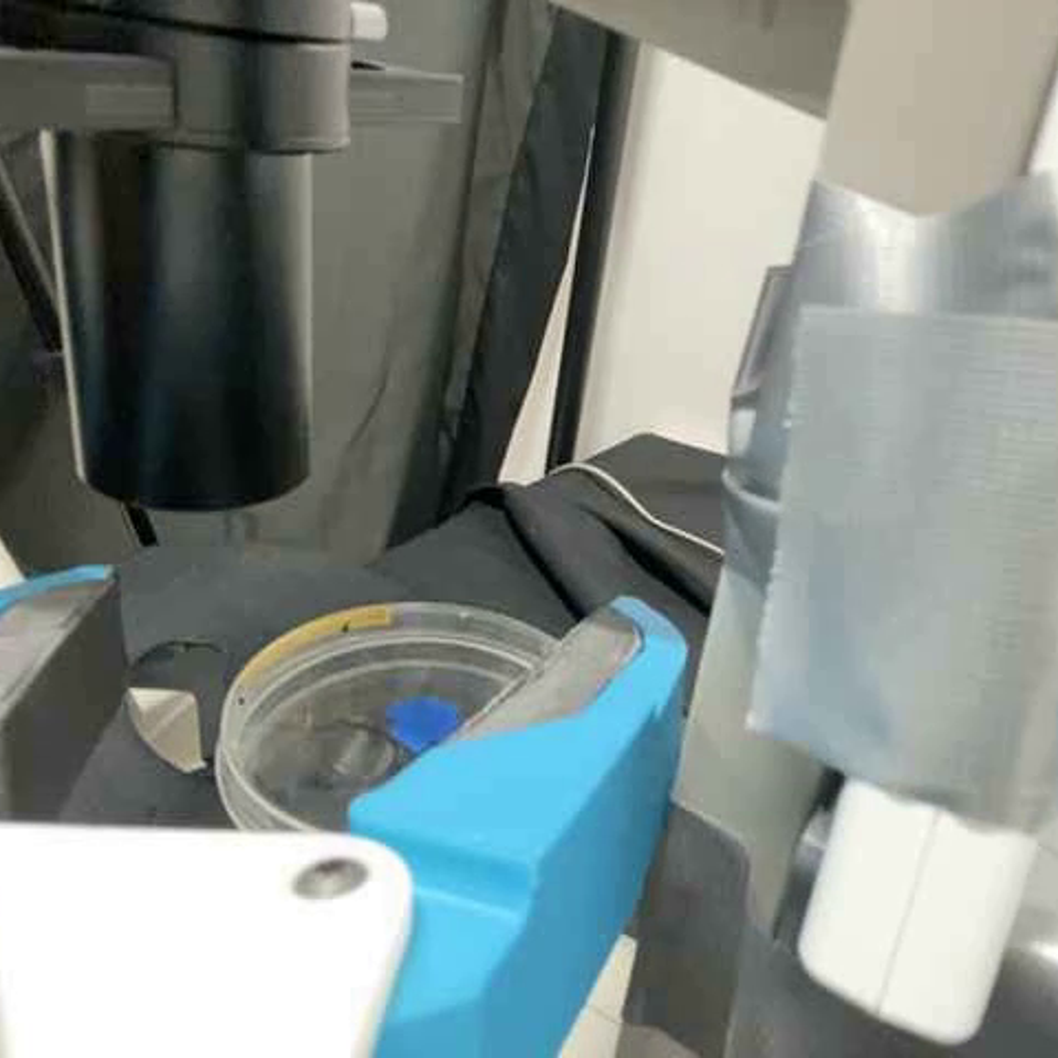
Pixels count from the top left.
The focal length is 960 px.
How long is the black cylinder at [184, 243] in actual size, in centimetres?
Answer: The physical length of the black cylinder at [184, 243] comes to roughly 6.9 cm.
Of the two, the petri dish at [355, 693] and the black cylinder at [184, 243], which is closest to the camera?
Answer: Between the petri dish at [355, 693] and the black cylinder at [184, 243], the one more in the foreground is the black cylinder.
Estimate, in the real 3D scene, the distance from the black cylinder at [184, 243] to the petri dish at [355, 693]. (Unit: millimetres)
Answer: The segment joining the black cylinder at [184, 243] and the petri dish at [355, 693] has a length of 136 mm.
